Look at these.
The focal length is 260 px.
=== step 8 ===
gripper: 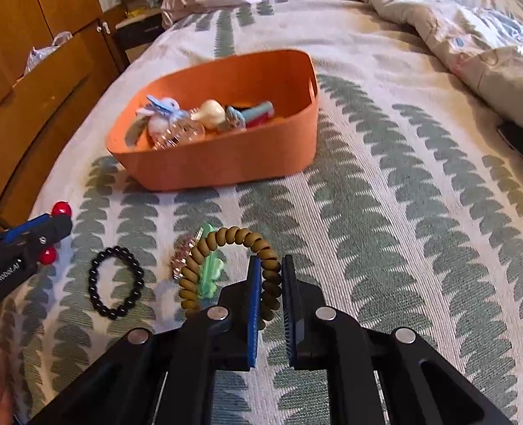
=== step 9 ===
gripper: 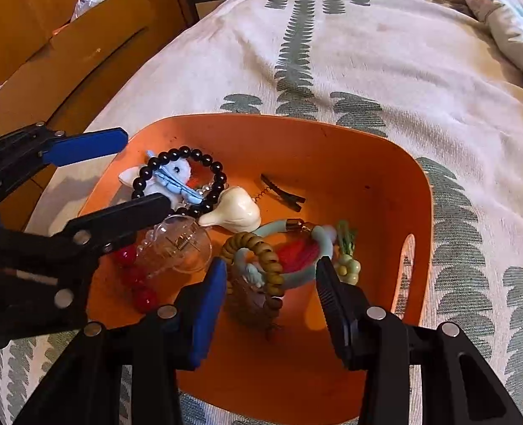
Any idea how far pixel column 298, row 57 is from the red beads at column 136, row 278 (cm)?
32.0 centimeters
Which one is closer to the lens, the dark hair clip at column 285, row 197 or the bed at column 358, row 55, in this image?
The dark hair clip
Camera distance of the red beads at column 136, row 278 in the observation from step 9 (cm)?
16.7 centimeters
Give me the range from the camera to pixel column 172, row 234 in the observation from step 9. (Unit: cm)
16.4 centimeters
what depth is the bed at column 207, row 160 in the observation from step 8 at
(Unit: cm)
19.9 centimeters
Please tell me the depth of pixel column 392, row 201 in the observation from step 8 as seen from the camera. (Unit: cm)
18.8 centimeters
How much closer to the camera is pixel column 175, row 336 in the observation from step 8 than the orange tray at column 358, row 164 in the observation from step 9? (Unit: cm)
7.4 centimeters
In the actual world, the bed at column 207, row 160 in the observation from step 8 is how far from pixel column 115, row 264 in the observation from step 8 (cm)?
13.0 centimeters
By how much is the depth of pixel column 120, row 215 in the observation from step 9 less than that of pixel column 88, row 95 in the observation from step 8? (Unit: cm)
86.1 centimeters
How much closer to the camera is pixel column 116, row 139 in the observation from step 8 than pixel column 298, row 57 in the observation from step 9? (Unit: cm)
7.7 centimeters
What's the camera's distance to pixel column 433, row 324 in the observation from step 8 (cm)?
13.5 centimeters
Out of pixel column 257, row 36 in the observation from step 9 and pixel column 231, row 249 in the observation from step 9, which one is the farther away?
Pixel column 257, row 36 in the observation from step 9
